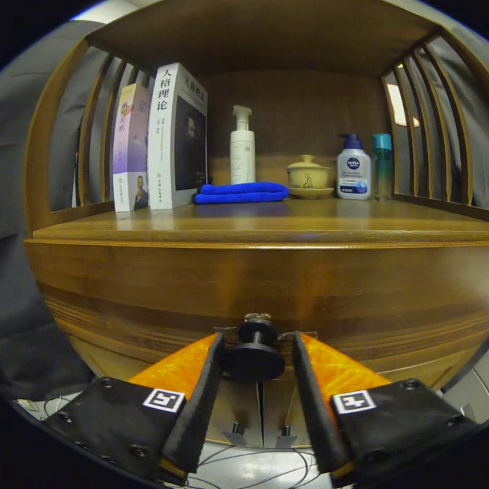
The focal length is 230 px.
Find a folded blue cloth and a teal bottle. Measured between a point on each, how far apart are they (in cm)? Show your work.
Folded blue cloth: pixel (240, 192), depth ≈ 31.8 cm
Teal bottle: pixel (382, 164), depth ≈ 33.3 cm
Offset across the image ≈ 24.5 cm
Depth offset = 33.3 − 31.8 = 1.5 cm
Total distance = √(offset across the image² + depth offset²) = √(24.5² + 1.5²) = 24.5 cm
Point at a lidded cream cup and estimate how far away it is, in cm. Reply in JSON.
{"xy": [308, 175], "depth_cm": 34.3}
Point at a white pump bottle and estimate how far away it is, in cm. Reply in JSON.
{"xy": [242, 148], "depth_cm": 34.9}
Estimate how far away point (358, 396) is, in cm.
6.2
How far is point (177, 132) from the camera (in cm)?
26.9
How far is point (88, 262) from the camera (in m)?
0.15
